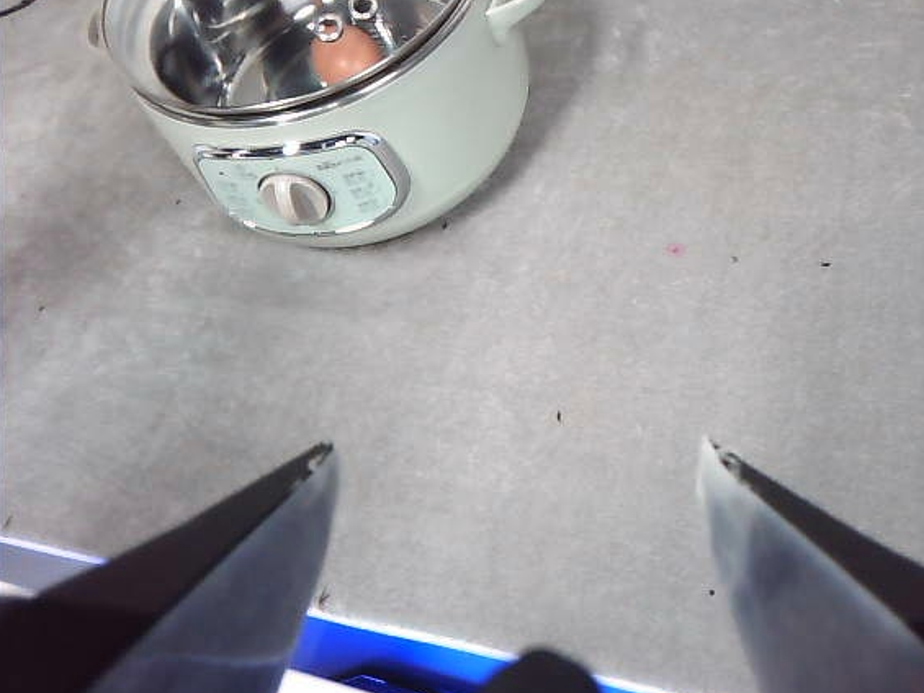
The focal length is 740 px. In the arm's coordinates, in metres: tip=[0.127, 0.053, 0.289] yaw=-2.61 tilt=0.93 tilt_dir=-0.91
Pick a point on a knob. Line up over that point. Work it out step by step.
Knob: at (295, 198)
Where the gripper would land: (619, 677)
Offset right in the picture ≈ -0.164 m
Offset up in the picture ≈ 0.234 m
Picture right, in the arm's axes = (cos(yaw), sin(yaw)) = (cos(-2.61), sin(-2.61)) = (-0.862, -0.507)
Picture up, in the arm's axes = (-sin(yaw), cos(yaw)) = (0.507, -0.862)
Move = offset right × picture right + offset up × picture up = -0.164 × (-0.862, -0.507) + 0.234 × (0.507, -0.862) = (0.260, -0.119) m
New position = tip + move = (0.127, 0.053) + (0.260, -0.119) = (0.387, -0.066) m
Distance to move = √(0.260² + (-0.119)²) = 0.286 m
Lined up before the move (within 0.02 m)? 0.286 ≥ 0.02, so no
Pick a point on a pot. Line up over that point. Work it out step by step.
Pot: at (287, 116)
Where the gripper would land: (619, 677)
Offset right in the picture ≈ -0.152 m
Offset up in the picture ≈ 0.249 m
Picture right, in the arm's axes = (cos(yaw), sin(yaw)) = (cos(-2.61), sin(-2.61)) = (-0.862, -0.507)
Picture up, in the arm's axes = (-sin(yaw), cos(yaw)) = (0.507, -0.862)
Move = offset right × picture right + offset up × picture up = -0.152 × (-0.862, -0.507) + 0.249 × (0.507, -0.862) = (0.257, -0.138) m
New position = tip + move = (0.127, 0.053) + (0.257, -0.138) = (0.384, -0.085) m
Distance to move = √(0.257² + (-0.138)²) = 0.292 m
Lined up before the move (within 0.02 m)? 0.292 ≥ 0.02, so no
